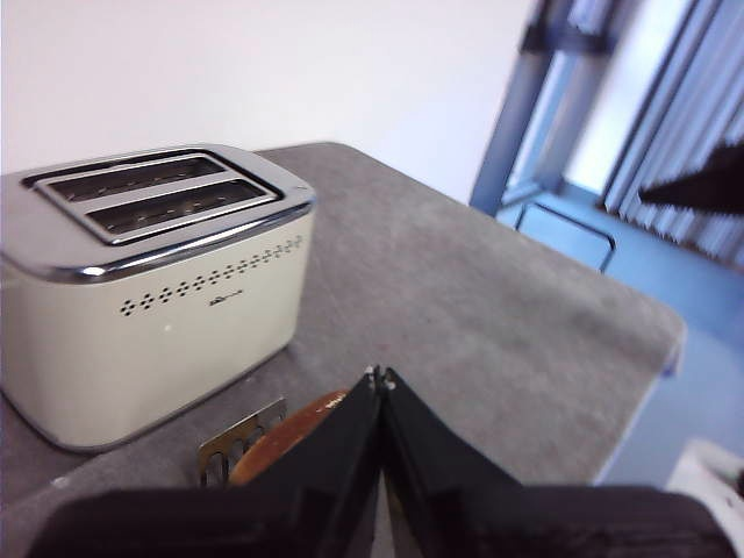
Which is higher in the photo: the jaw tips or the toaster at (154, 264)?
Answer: the toaster at (154, 264)
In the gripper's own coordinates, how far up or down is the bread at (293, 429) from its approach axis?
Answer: 107 mm down
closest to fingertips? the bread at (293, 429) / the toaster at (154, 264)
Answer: the bread
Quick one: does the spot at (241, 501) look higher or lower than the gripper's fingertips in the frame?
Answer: lower
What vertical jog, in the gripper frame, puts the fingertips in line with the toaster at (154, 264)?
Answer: 41 mm down
